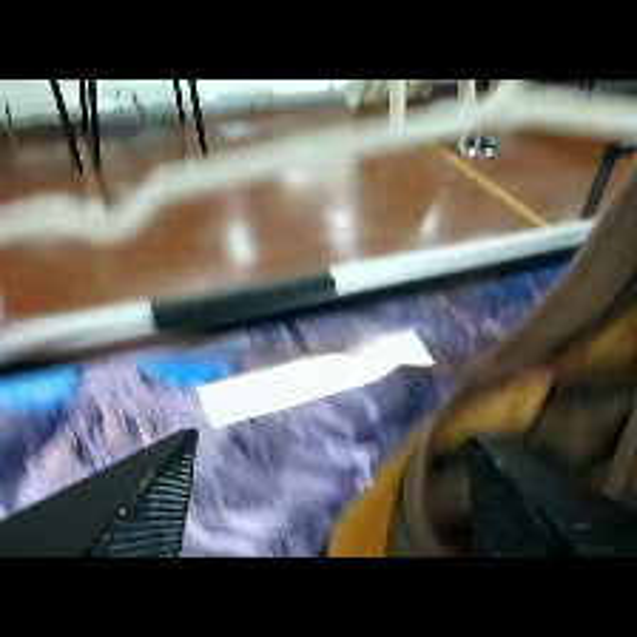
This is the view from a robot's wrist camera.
1. What's the range from the camera to point [396, 263]? I need it in centimetres.
~111.4 cm
2. how far away is point [578, 172] from the camera in this shot
I need it in centimetres.
~296.7 cm
3. Of the two, point [274, 462] and point [348, 300], which one is farther back?
Point [348, 300]
